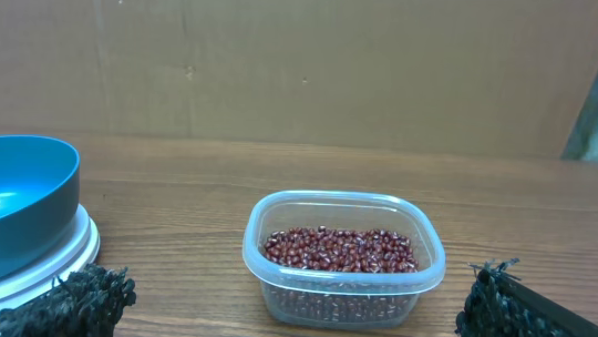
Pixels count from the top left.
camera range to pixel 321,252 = 31.3 cm.
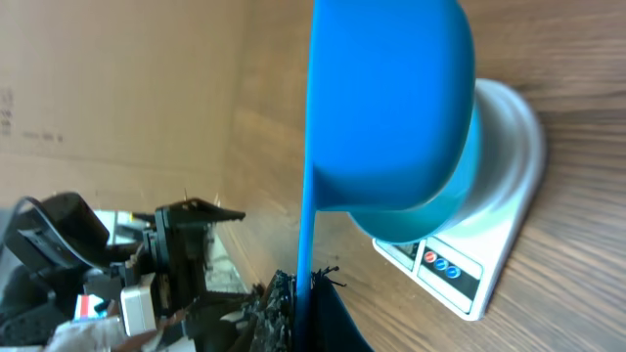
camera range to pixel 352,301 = 46.1 cm.
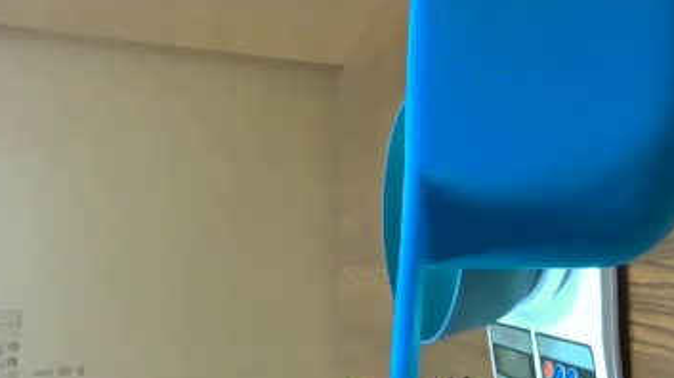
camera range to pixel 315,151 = 124.9 cm.
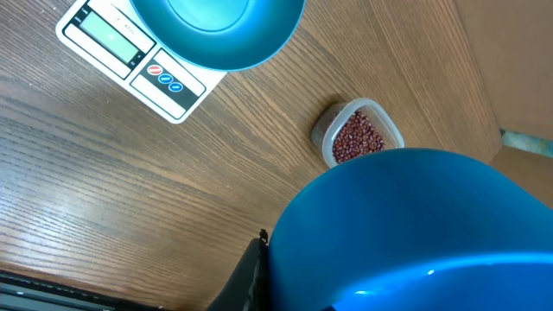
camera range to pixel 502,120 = 70.2 cm.
